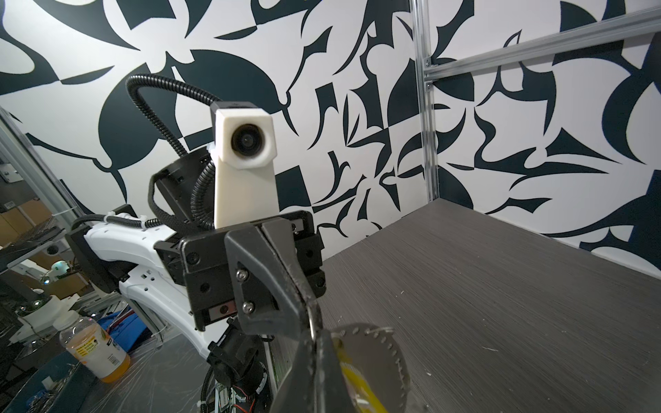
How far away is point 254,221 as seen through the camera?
17.1 centimetres

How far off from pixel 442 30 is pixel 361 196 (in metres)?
0.501

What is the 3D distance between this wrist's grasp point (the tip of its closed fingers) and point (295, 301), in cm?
1.8

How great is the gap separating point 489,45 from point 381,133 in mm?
322

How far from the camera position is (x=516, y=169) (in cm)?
61.1

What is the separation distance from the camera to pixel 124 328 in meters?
0.704

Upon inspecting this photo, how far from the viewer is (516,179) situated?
0.619 meters

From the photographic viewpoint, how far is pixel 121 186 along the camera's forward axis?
1.863ft

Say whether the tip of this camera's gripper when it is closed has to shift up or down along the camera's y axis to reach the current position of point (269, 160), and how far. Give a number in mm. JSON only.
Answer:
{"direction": "up", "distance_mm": 82}

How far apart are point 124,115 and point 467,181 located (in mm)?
972

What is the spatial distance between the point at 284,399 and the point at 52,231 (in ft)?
2.910

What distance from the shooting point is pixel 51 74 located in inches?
18.54

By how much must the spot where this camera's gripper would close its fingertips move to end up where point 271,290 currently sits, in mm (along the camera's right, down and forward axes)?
(-22, -11, 26)

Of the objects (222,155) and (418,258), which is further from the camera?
(418,258)

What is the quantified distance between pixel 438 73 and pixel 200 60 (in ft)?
2.160

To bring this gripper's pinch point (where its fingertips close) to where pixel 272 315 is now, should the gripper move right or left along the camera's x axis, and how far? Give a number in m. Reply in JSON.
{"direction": "left", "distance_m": 0.023}

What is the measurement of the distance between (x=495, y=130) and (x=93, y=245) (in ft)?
2.970

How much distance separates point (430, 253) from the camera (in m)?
0.642

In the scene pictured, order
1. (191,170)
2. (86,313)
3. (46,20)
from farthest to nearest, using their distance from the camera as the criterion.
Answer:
(86,313) > (46,20) > (191,170)

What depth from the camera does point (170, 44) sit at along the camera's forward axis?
0.519 metres

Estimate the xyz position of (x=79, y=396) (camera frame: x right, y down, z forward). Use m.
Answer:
(-0.562, 0.421, 0.550)

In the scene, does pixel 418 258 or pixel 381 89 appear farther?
pixel 381 89

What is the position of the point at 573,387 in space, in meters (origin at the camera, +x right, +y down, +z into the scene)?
(0.378, 0.243, 0.337)

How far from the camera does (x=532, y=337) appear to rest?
1.328 feet

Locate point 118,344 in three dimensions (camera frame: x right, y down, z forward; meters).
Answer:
(-0.566, 0.367, 0.667)

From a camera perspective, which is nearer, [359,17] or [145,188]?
[145,188]

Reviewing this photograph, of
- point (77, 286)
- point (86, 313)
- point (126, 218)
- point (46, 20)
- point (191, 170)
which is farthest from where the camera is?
point (77, 286)
